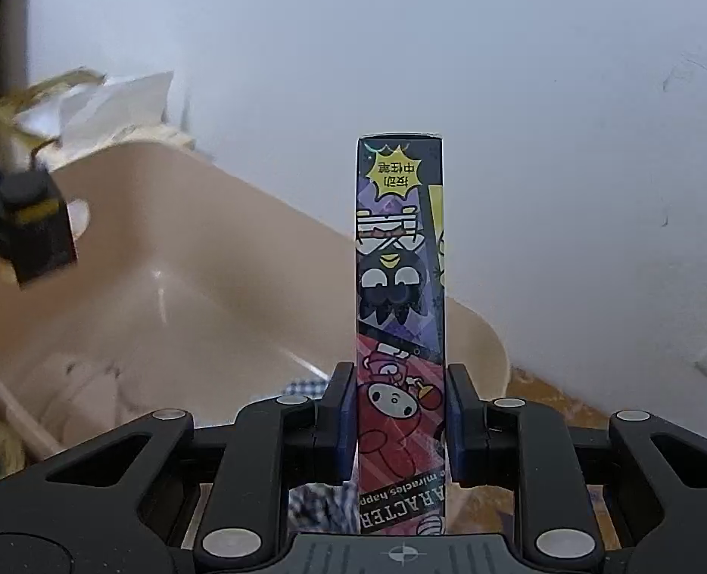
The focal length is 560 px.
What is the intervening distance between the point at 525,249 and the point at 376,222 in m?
0.303

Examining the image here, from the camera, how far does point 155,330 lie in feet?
1.308

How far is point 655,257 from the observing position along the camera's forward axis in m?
0.356

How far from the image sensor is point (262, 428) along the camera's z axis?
0.088m

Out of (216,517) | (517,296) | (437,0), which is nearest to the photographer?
(216,517)

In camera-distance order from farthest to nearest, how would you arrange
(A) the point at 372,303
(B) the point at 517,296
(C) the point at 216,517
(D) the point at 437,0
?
(B) the point at 517,296
(D) the point at 437,0
(A) the point at 372,303
(C) the point at 216,517

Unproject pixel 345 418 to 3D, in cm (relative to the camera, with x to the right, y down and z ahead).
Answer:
(-0.2, 2.5, 10.3)

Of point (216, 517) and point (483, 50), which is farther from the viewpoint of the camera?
point (483, 50)

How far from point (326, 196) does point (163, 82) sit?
17.8cm

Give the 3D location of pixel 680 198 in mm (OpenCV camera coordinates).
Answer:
(215, -56, 326)

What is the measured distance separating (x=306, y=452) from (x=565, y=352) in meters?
0.386

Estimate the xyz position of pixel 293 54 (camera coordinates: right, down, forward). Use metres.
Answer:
(-0.050, -0.181, 0.417)

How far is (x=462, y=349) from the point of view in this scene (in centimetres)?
33.4

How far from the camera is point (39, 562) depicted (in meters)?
0.052

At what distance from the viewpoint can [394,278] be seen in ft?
0.413

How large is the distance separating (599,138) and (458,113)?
3.96 inches

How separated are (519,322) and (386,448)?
1.136 ft

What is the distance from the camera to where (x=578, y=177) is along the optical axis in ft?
1.171

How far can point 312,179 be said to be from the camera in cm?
47.1

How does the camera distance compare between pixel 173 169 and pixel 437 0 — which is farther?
pixel 173 169

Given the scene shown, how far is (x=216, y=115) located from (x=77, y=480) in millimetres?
460

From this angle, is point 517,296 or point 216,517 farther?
point 517,296

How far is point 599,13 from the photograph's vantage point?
0.292m
